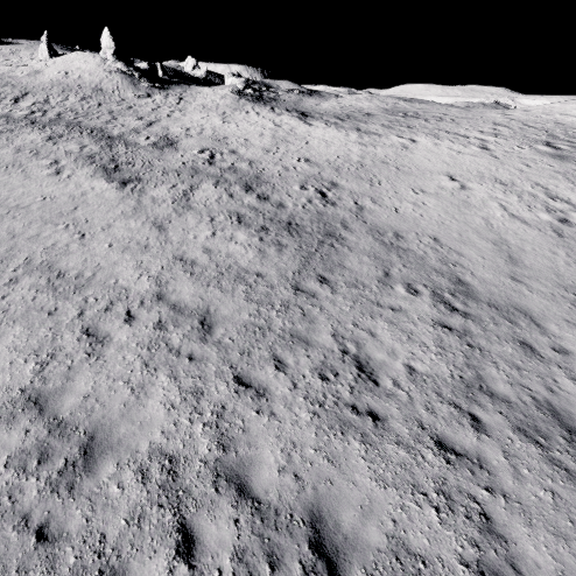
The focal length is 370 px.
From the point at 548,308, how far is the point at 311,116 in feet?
92.6

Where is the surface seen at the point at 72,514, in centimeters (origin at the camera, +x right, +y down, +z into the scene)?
(-319, 336, 513)

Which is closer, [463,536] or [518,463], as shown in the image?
[463,536]

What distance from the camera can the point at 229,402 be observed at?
7.31 m

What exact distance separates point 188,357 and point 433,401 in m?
5.40

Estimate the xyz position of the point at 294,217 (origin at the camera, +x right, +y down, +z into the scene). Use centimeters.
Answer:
(22, -288, 1565)

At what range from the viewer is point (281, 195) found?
17.5 m

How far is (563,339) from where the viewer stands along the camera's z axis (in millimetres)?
10430

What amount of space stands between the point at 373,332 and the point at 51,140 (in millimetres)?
22919

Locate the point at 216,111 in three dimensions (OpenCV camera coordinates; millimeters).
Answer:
(-6467, -15584, 33628)

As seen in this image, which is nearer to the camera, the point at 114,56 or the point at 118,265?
the point at 118,265

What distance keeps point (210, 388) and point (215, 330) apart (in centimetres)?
200

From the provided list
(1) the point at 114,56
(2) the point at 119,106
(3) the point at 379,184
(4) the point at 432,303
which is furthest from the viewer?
(1) the point at 114,56

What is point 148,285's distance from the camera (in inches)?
423

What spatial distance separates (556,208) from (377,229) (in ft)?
33.2

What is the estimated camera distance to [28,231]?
1285 centimetres

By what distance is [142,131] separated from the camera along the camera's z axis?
25.5 meters

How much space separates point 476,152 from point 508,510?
25.3 meters

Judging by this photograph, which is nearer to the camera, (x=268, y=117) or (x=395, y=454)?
(x=395, y=454)

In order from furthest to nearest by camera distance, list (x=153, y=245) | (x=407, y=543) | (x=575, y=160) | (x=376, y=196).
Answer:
(x=575, y=160) > (x=376, y=196) > (x=153, y=245) > (x=407, y=543)

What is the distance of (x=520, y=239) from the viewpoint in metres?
16.0

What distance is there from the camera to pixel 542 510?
6098 millimetres

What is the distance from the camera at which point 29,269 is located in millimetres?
10872
